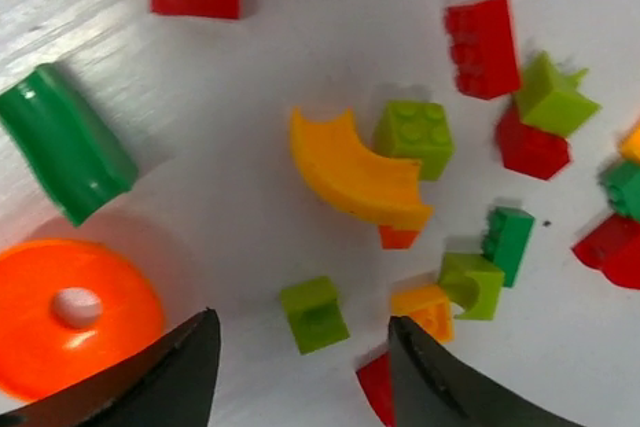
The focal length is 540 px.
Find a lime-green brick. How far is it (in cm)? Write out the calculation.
Position in the image: (550, 99)
Opposite edges: (543, 129), (567, 75)
Size in pixels = sqrt((567 - 543)**2 + (129 - 75)**2) = 59 px
True size ~ 1.5 cm
Distance from the camera = focal length * true size / size in pixels = 540 * 1.5 / 59 = 13.7 cm
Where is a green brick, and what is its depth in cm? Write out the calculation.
Position in the image: (412, 129)
Opposite edges: (383, 115), (453, 154)
Size in pixels = sqrt((453 - 383)**2 + (154 - 115)**2) = 80 px
True size ~ 2.0 cm
Distance from the camera = focal length * true size / size in pixels = 540 * 2.0 / 80 = 13.5 cm
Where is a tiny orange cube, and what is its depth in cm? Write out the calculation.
Position in the image: (427, 305)
Opposite edges: (400, 292), (452, 321)
Size in pixels = sqrt((452 - 400)**2 + (321 - 292)**2) = 60 px
True size ~ 1.8 cm
Distance from the camera = focal length * true size / size in pixels = 540 * 1.8 / 60 = 16.2 cm
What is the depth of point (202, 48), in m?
0.132
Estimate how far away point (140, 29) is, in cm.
12.8
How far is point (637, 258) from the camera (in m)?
0.167
